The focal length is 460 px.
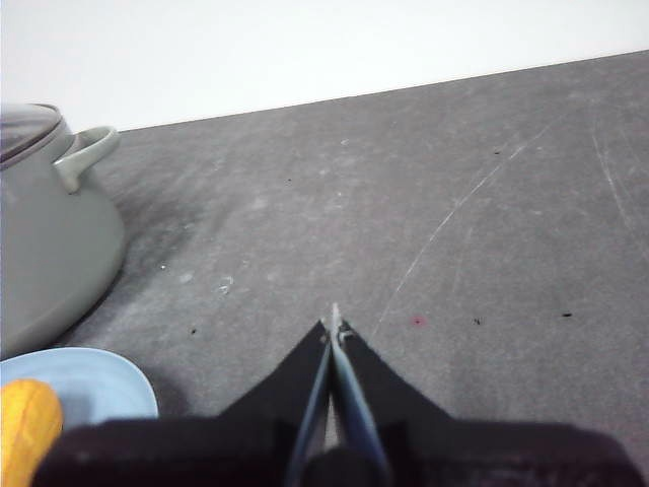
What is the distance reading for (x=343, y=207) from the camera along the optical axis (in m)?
0.44

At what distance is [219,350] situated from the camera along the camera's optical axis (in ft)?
1.01

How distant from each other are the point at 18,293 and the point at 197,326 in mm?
114

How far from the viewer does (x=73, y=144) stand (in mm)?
341

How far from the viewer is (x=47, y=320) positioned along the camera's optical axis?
1.031 ft

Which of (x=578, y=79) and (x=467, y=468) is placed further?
(x=578, y=79)

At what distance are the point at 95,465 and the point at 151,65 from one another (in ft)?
2.61

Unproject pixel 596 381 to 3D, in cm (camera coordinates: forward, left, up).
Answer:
(23.7, -13.6, -7.2)

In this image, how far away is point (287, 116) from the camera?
2.334 ft

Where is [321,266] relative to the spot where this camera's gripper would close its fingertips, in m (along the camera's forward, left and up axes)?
(0.233, 0.009, 0.006)

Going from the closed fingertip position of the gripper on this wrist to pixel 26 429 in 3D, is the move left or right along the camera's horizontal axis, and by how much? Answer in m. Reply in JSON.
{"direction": "left", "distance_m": 0.158}

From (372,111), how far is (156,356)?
0.47 metres

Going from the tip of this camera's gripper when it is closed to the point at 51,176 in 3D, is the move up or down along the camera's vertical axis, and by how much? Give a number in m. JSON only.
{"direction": "up", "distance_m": 0.071}

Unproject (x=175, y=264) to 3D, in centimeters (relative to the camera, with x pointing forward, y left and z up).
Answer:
(41.0, 14.0, -2.0)

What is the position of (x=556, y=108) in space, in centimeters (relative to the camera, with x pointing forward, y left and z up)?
(53.9, -26.2, 15.7)

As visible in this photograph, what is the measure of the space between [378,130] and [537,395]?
0.42 m

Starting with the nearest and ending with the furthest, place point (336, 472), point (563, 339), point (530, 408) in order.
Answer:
point (336, 472) < point (530, 408) < point (563, 339)

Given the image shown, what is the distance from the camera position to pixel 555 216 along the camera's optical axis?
0.36 metres

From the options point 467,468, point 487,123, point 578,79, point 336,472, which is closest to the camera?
point 467,468

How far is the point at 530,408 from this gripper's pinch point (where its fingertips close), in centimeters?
15.2

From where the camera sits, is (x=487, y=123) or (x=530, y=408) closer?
(x=530, y=408)

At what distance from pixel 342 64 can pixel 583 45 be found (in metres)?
0.35

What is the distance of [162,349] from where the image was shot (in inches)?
12.59

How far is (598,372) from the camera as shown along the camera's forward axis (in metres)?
0.24

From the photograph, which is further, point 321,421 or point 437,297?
point 437,297

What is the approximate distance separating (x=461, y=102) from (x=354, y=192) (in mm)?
256

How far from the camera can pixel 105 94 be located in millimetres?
771
